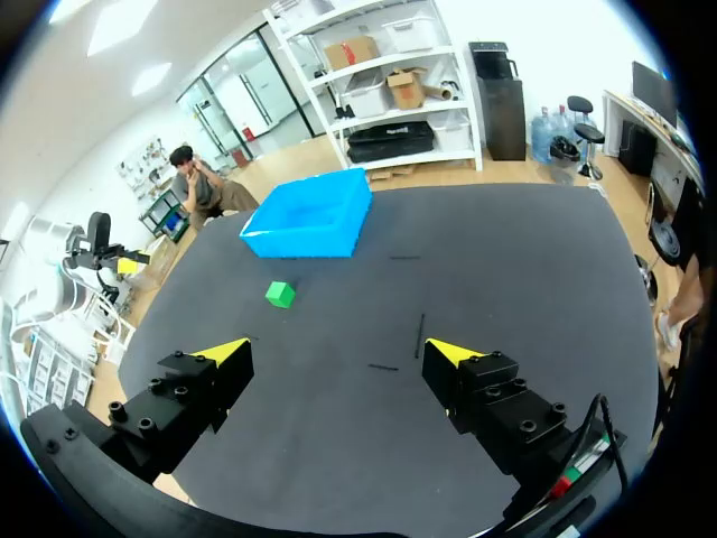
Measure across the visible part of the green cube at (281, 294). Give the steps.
True size: about 4.5 cm
Edge pixels: (268, 289), (294, 300)
Apparent size = sqrt((294 - 268)^2 + (300 - 289)^2) = 28 px
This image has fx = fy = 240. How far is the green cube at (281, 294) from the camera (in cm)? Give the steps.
Distance from the camera = focal length * true size / apparent size = 240 * 4.5 / 28 = 38.6 cm
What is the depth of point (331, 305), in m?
0.340
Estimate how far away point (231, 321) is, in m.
0.398
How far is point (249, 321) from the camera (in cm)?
38.1
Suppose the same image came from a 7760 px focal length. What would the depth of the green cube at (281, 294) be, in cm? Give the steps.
Distance from the camera = focal length * true size / apparent size = 7760 * 4.5 / 28 = 1247.1 cm
